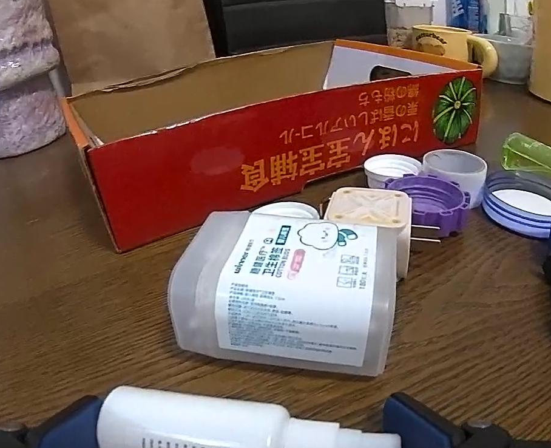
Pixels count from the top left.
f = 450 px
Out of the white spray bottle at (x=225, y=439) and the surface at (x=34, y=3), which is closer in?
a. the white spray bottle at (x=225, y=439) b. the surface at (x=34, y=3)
a
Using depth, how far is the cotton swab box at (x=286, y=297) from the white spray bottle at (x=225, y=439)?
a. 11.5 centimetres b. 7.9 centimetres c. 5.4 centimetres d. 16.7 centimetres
c
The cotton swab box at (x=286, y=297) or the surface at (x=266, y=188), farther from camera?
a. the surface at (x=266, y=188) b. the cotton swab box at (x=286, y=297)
a
